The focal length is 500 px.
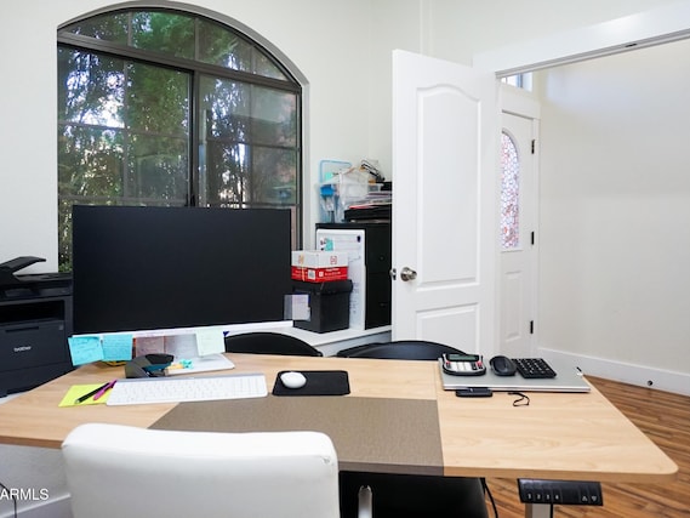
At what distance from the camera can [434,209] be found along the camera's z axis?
284cm

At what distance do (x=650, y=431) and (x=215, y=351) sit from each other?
2724 millimetres

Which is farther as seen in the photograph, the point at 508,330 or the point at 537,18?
the point at 508,330

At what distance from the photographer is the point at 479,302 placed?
3.09 meters

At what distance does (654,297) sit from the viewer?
3742mm

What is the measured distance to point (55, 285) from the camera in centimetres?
190

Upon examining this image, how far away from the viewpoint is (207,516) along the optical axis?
2.30ft

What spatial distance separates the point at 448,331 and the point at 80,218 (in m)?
2.11

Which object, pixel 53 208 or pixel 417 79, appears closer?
pixel 53 208

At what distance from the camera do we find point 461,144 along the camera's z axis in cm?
294

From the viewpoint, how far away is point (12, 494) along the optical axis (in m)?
1.99

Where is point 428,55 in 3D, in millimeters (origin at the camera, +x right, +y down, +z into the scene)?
(564, -1372, 3372)

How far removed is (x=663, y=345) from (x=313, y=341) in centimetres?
273

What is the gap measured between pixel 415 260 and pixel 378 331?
535 millimetres

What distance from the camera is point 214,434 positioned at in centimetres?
72

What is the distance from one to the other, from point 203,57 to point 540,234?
306 centimetres

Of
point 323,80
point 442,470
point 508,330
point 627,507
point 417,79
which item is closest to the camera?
point 442,470

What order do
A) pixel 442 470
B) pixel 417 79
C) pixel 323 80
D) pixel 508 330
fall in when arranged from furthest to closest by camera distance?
1. pixel 508 330
2. pixel 323 80
3. pixel 417 79
4. pixel 442 470

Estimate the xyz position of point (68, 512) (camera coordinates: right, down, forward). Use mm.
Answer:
(-1187, 1089, 2165)

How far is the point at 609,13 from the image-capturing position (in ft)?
8.46

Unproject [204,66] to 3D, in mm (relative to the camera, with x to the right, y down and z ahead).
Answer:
(-817, -1120, 2921)

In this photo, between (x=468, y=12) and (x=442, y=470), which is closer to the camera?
(x=442, y=470)

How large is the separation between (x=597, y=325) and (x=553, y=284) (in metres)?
0.48
